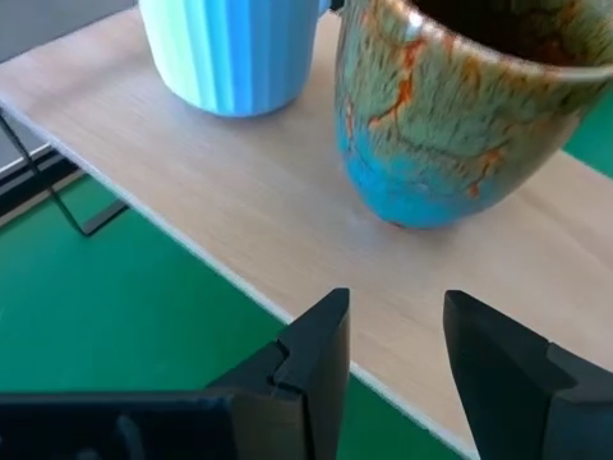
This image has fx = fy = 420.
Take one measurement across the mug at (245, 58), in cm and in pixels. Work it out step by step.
True size ≈ 7.7 cm
Endpoints: (153, 58), (310, 58)
Apparent size = 310 - 153 = 157 px
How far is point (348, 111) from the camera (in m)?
0.16
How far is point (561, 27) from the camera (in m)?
0.17
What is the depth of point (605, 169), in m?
0.52
